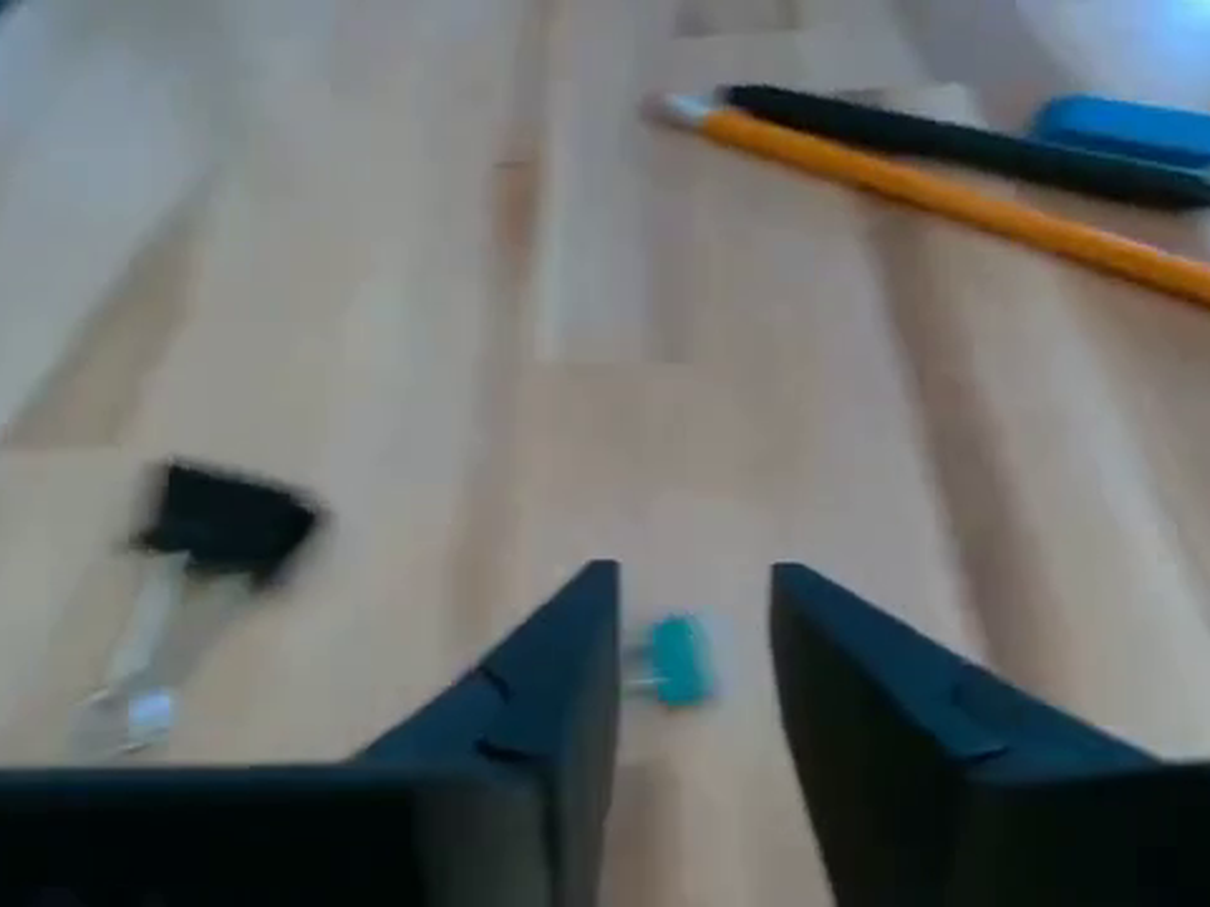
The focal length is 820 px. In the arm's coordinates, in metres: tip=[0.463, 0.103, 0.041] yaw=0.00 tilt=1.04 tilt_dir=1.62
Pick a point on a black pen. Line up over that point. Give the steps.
Black pen: at (1112, 177)
Spot straight below the gripper: (707, 719)
Offset right in the image ≈ 0.117 m
Offset up in the image ≈ 0.143 m
Image right, in the arm's axes = (cos(yaw), sin(yaw)) = (cos(0.00), sin(0.00)) = (1.000, 0.000)
Image up, in the arm's axes = (-sin(yaw), cos(yaw)) = (0.000, 1.000)
Move = offset right · image right + offset up · image up = 0.117 · (1.000, 0.000) + 0.143 · (0.000, 1.000) = (0.117, 0.143) m
New position = tip + move = (0.463, 0.103) + (0.117, 0.143) = (0.580, 0.246) m
Length of the move = √(0.117² + 0.143²) = 0.185 m
Lined up already (within 0.02 m)? 0.185 ≥ 0.02, so no
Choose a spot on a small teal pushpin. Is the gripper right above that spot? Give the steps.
Small teal pushpin: at (676, 681)
Spot straight below the gripper: (707, 719)
Offset right in the image ≈ -0.005 m
Offset up in the image ≈ 0.007 m
Image right, in the arm's axes = (cos(yaw), sin(yaw)) = (cos(0.00), sin(0.00)) = (1.000, 0.000)
Image up, in the arm's axes = (-sin(yaw), cos(yaw)) = (0.000, 1.000)
Move = offset right · image right + offset up · image up = -0.005 · (1.000, 0.000) + 0.007 · (0.000, 1.000) = (-0.005, 0.007) m
New position = tip + move = (0.463, 0.103) + (-0.005, 0.007) = (0.458, 0.110) m
Length of the move = √((-0.005)² + 0.007²) = 0.009 m
Lined up (within 0.02 m)? 0.009 < 0.02, so yes
